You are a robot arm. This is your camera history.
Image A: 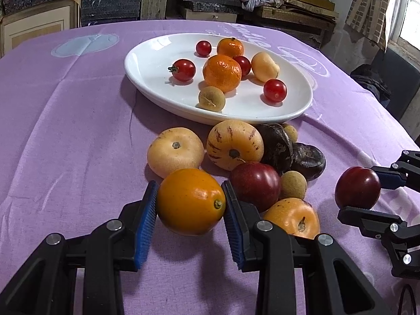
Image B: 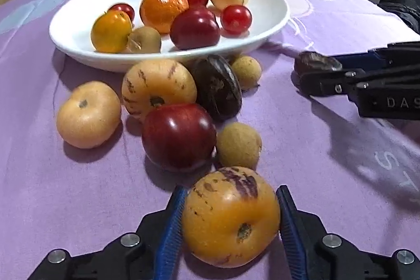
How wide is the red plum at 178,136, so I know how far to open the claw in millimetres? 39mm
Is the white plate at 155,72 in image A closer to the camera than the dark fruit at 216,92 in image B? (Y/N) N
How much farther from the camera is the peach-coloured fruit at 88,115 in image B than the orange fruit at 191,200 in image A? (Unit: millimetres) 37mm
